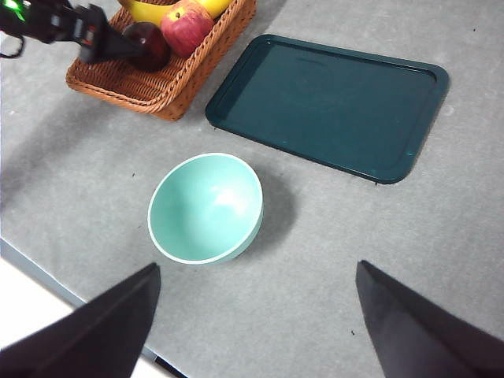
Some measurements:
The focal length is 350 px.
1. In the image, is the bowl at pixel 206,208 up or down from the basket at pixel 158,83?
down
2. To get the plum onto the dark flat tray at pixel 327,106, is the required image direction down or up?
down
3. To bring the basket at pixel 158,83 to the dark flat tray at pixel 327,106, should the robot move it toward the left or the right side of the image?
right
4. For the dark flat tray at pixel 327,106, the stationary target, which direction must the bowl at pixel 206,208 be moved horizontally in the image?
right
5. Moving the plum toward the dark flat tray at pixel 327,106: is that a move to the left or to the right in this view?
right
